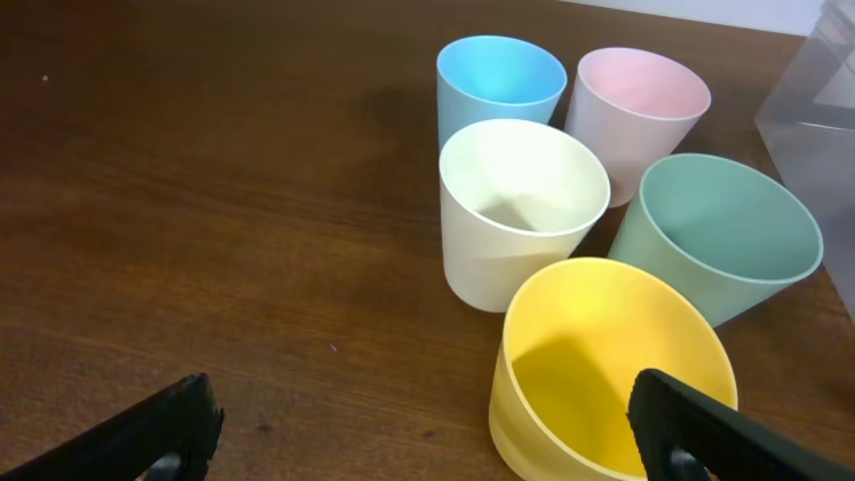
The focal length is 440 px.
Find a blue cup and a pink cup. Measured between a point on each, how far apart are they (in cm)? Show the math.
Blue cup: at (500, 75), depth ≈ 28.5 cm
Pink cup: at (645, 98), depth ≈ 28.4 cm
Offset across the image ≈ 9.7 cm
Depth offset = 28.5 - 28.4 = 0.1 cm
Straight-line distance = √(offset across the image² + depth offset²) = √(9.7² + 0.1²) = 9.7 cm
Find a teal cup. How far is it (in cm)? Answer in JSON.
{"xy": [719, 233], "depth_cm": 23.0}
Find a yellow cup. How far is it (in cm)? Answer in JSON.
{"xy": [601, 322], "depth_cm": 18.4}
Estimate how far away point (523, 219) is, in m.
0.251
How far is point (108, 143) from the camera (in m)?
0.317
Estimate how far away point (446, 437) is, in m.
0.202
